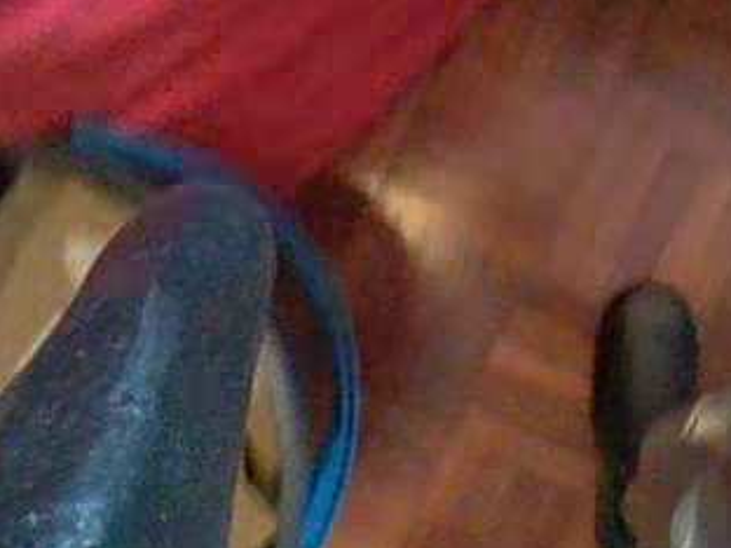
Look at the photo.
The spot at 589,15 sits 65.0 centimeters from the camera.
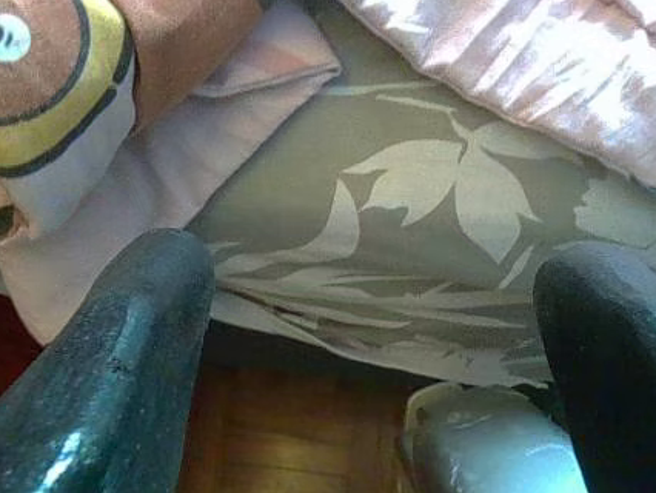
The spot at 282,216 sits 26.5 centimeters from the camera.
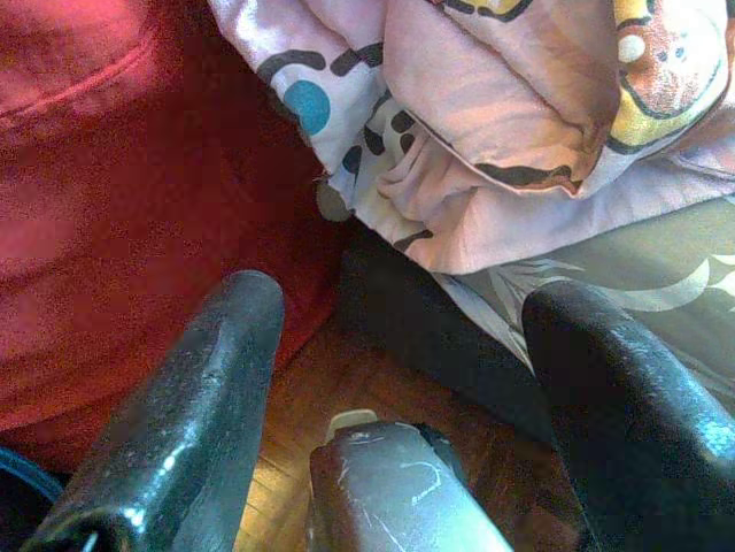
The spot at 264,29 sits 23.6 centimeters from the camera.
